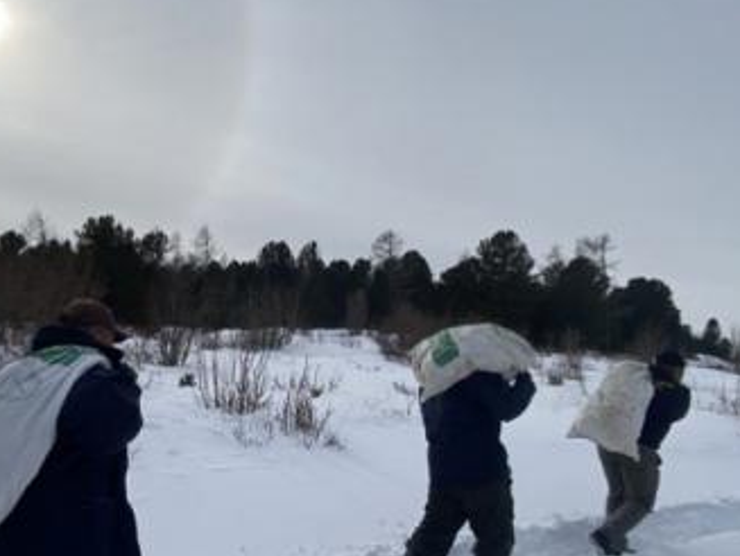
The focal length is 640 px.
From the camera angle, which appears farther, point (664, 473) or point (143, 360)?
point (143, 360)

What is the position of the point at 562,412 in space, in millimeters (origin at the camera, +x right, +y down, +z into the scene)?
(3162, 2272, 11275)

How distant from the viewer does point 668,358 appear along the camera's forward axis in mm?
5202

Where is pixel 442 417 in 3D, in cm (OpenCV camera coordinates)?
(38, 76, 359)

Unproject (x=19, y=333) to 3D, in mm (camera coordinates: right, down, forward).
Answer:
(-6817, 1092, 11724)

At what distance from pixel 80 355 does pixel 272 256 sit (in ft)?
147

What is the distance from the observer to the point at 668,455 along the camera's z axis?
8685 mm

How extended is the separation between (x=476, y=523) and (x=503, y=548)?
212 millimetres

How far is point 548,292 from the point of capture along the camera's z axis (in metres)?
39.4

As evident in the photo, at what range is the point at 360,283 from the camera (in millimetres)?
45080

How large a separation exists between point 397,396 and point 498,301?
26113 mm

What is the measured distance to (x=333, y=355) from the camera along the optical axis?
18.3 m

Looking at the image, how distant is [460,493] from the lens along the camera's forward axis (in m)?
3.54

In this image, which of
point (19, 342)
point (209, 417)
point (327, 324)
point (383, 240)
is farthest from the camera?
point (383, 240)

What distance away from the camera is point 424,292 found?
128ft

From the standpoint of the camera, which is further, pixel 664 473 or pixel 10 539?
pixel 664 473

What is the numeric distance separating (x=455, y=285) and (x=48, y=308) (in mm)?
27996

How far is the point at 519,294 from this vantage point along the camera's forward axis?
122ft

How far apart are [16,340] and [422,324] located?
14.8m

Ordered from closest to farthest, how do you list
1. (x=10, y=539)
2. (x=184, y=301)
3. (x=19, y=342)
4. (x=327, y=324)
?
(x=10, y=539) < (x=19, y=342) < (x=184, y=301) < (x=327, y=324)

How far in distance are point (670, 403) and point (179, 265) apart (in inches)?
508

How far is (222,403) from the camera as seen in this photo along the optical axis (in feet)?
25.8

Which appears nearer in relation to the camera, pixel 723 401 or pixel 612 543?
pixel 612 543
